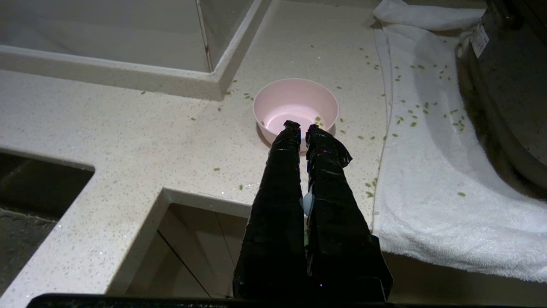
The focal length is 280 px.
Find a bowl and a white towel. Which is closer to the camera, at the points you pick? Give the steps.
Bowl: pixel (295, 99), depth ≈ 45.2 cm
White towel: pixel (456, 220), depth ≈ 33.6 cm
Depths: 33.6 < 45.2
Answer: white towel
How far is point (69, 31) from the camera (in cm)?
43.6
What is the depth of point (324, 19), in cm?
65.1
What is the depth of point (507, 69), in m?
0.36
